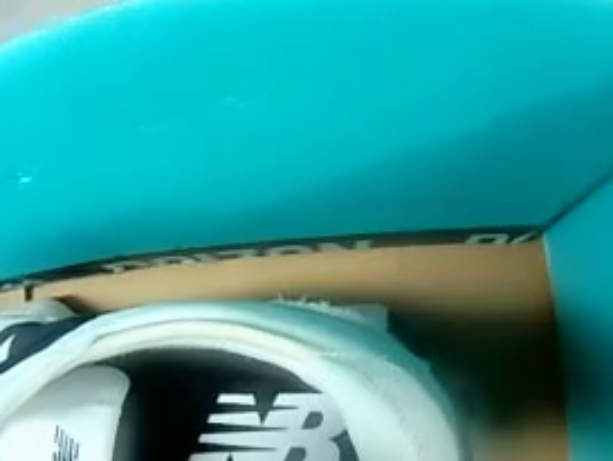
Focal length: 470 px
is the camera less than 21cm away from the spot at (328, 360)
Yes.
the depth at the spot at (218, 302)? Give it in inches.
Around 4.6in.
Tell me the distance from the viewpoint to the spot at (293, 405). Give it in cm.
Around 14.0cm.
